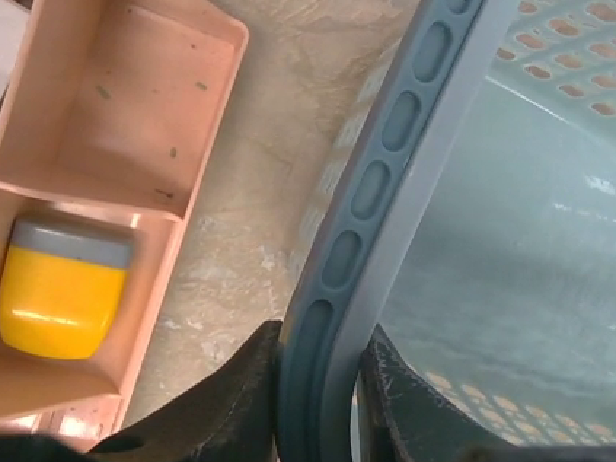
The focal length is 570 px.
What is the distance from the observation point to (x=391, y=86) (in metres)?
0.109

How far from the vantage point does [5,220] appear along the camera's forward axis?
210mm

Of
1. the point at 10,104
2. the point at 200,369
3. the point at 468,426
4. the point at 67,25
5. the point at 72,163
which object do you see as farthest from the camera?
the point at 200,369

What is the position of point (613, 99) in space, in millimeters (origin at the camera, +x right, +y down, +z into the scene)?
(150, -64, 266)

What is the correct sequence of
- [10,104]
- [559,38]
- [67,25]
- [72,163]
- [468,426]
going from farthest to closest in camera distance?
[72,163] > [559,38] > [67,25] > [10,104] > [468,426]

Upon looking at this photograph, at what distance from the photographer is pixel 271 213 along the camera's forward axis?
0.940ft

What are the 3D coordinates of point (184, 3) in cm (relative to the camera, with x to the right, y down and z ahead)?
(-4.8, -8.9, 22.5)

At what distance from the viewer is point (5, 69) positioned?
0.220m

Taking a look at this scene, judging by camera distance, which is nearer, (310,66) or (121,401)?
(121,401)

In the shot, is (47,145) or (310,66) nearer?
(47,145)

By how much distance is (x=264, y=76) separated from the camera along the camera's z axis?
27.5 cm

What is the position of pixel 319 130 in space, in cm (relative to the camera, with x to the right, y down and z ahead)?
(0.6, -5.0, 28.4)

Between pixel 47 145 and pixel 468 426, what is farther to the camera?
pixel 47 145

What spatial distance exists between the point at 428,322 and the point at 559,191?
0.104 meters

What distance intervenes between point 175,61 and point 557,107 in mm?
197

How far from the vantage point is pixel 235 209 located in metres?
0.283

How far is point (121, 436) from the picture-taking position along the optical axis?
78 millimetres

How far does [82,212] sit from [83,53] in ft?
0.226

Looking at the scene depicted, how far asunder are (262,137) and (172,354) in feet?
0.385

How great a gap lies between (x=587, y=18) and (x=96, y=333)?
22.8cm

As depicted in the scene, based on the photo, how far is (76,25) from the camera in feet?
0.719

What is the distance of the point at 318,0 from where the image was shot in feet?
0.900

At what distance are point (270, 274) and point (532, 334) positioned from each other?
158 mm
